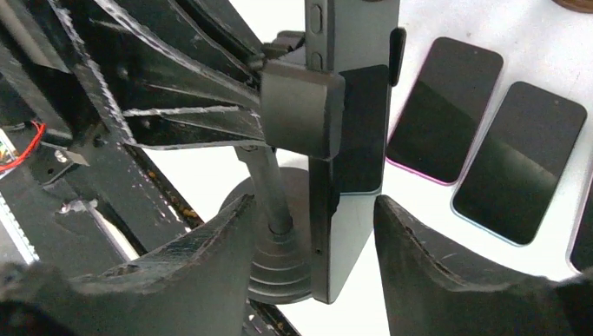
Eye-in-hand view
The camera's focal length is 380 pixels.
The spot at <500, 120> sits 32.9 centimeters from the camera.
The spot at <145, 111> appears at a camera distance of 14.8 centimeters.
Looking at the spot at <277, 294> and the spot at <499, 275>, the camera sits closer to the spot at <499, 275>.
